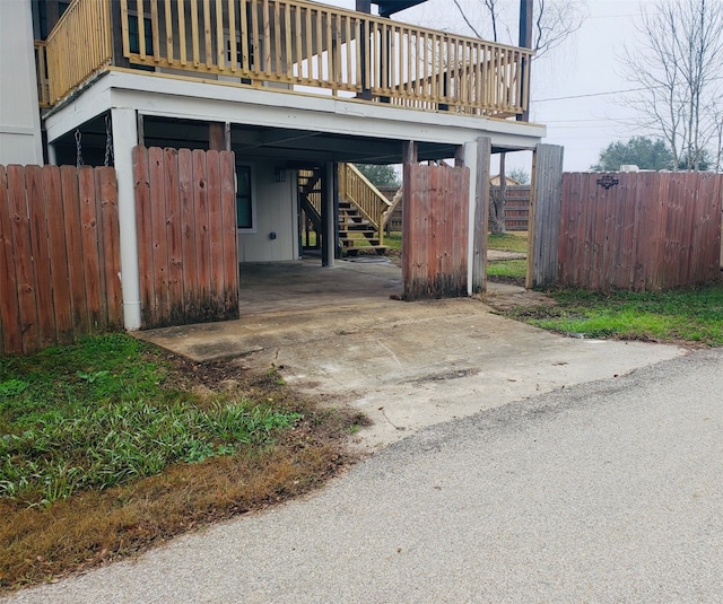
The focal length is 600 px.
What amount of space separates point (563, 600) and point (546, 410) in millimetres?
2516

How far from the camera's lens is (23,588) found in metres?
2.59

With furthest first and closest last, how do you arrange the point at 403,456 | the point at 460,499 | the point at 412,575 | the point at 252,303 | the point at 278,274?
the point at 278,274
the point at 252,303
the point at 403,456
the point at 460,499
the point at 412,575

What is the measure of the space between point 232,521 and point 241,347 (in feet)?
12.1

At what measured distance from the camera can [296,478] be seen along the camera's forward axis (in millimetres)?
3654

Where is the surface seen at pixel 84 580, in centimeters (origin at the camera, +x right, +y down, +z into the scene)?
(-122, 123, 266)

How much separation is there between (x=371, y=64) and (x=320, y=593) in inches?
318

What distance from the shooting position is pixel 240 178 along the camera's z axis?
49.3 feet

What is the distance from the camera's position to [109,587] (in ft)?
8.56

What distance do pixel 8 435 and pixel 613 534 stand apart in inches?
150

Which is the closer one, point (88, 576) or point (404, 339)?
point (88, 576)

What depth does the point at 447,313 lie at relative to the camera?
897 centimetres

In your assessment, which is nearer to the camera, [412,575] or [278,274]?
[412,575]

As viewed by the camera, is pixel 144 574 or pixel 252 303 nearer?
pixel 144 574

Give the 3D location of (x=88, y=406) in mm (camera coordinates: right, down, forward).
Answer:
(-2106, 811, 4668)

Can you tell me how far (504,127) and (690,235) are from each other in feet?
13.6

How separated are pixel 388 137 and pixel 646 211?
16.1ft

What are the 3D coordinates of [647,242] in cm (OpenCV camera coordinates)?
(507, -106, 1071)

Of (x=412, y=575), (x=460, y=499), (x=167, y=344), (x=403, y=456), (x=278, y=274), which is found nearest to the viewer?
(x=412, y=575)

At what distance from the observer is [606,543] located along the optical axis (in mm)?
2939

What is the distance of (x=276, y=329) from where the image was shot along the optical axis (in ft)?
25.1

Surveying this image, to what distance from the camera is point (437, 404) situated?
5.09 metres

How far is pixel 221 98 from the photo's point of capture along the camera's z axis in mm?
7566
